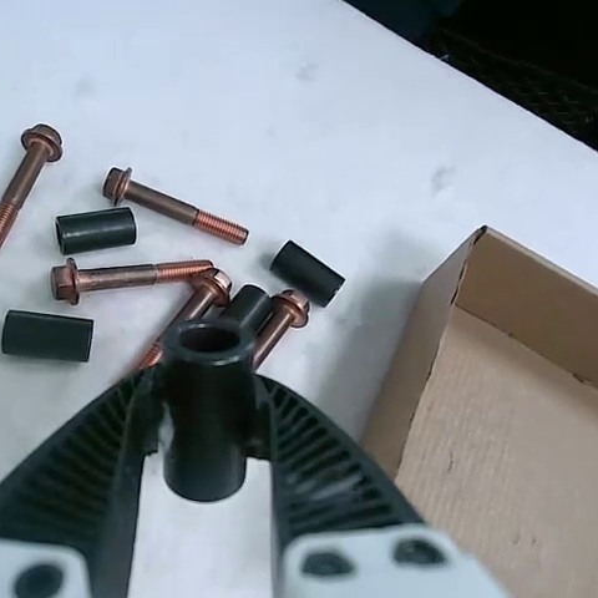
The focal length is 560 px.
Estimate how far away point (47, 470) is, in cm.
9.7
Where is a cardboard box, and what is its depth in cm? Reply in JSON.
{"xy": [518, 399], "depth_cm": 28.2}
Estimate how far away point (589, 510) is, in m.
0.261
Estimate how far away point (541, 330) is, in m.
0.284
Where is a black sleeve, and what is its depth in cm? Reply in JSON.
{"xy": [208, 404], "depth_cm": 11.9}
